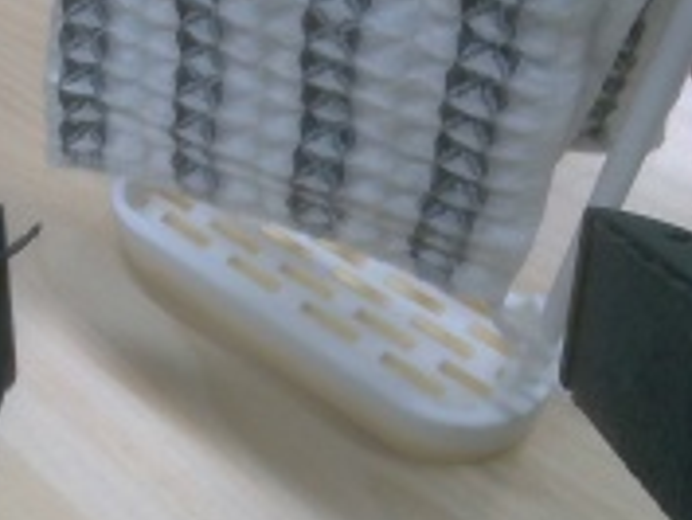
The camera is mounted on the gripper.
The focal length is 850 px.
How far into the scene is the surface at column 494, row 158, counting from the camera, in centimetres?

20.0 cm.

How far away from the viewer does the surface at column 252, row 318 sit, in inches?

Its depth is about 10.8 in.

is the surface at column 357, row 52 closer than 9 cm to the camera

no

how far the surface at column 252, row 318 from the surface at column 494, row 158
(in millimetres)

107 mm

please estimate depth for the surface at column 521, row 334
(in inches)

That's 11.1 in.

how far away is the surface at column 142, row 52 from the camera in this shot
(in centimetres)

21.6 cm, roughly.

